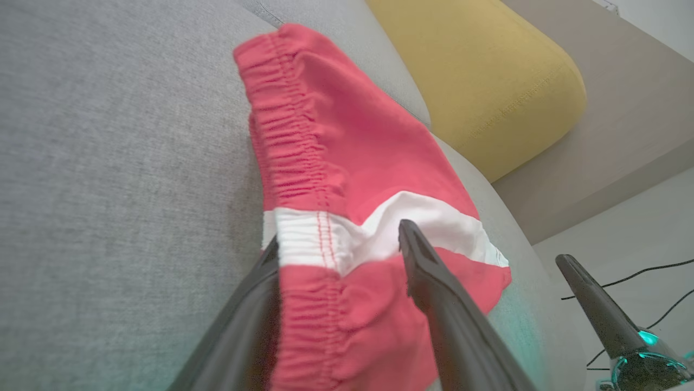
**Question:** How far does the surface at 78,54 lie from the point of view of this shot, in millimeters? Return JSON.
**Answer:** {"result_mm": 114}

**Question:** How far does the surface at 579,205 lie from the point of view of this shot, in millimeters? Return JSON.
**Answer:** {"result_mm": 776}

**Question:** How far does the surface at 612,246 lie from the point of view of this shot, in millimeters? Return JSON.
**Answer:** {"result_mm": 814}

**Question:** How far does the surface at 211,75 lie from the point of view of this shot, in millimeters? Return JSON.
**Answer:** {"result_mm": 164}

**Question:** How far does the surface at 463,86 lie from the point of view of this shot, in millimeters? Return JSON.
**Answer:** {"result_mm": 751}

